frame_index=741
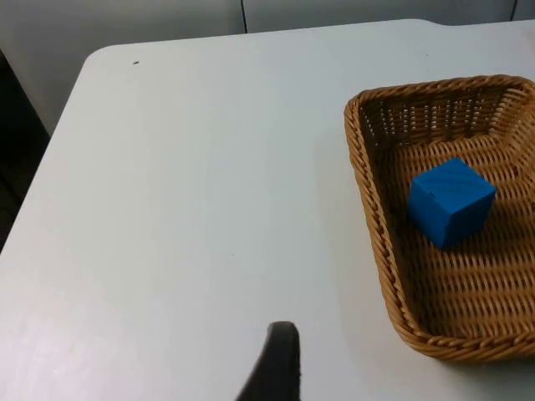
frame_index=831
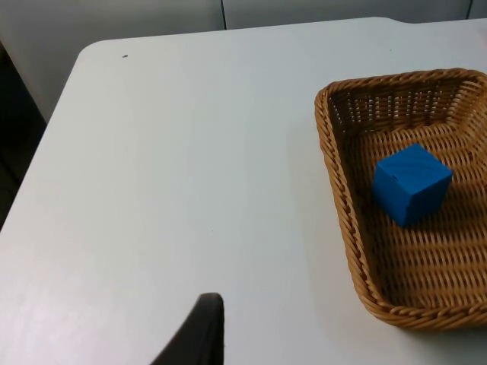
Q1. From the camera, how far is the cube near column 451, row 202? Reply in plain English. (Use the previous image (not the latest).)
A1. That's 0.433 meters.

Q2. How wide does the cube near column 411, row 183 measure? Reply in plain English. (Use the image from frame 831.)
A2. Maybe 0.071 meters.

